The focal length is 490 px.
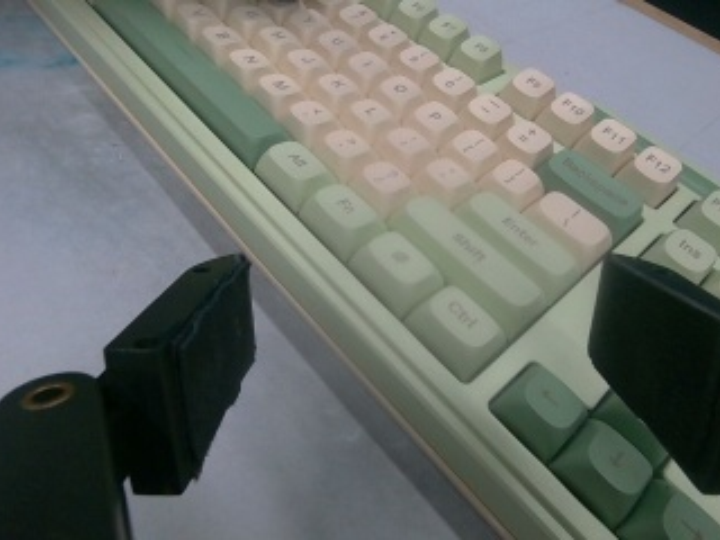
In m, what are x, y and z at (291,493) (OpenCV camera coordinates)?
(-0.017, 0.055, 0.120)

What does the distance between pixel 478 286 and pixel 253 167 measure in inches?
3.21

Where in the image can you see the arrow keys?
(550,410)

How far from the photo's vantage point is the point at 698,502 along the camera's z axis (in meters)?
0.110

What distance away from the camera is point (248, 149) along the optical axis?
0.159 meters

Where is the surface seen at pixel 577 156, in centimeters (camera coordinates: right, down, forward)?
(7.6, -4.0, 16.7)

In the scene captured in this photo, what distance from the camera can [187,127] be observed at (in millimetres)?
167

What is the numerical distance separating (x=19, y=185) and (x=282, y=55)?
103 mm

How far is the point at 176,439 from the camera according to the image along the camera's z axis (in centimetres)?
6.9

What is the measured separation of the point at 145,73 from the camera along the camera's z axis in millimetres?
182

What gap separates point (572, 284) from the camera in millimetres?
142

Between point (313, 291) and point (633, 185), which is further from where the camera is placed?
point (633, 185)

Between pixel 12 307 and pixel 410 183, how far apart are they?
0.120m

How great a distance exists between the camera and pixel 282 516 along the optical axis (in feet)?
0.384

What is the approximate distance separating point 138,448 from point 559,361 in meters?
0.102

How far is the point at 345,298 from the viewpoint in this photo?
0.439 ft

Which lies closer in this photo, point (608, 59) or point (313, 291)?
point (313, 291)

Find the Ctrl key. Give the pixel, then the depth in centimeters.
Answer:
(460, 327), 12.3 centimeters
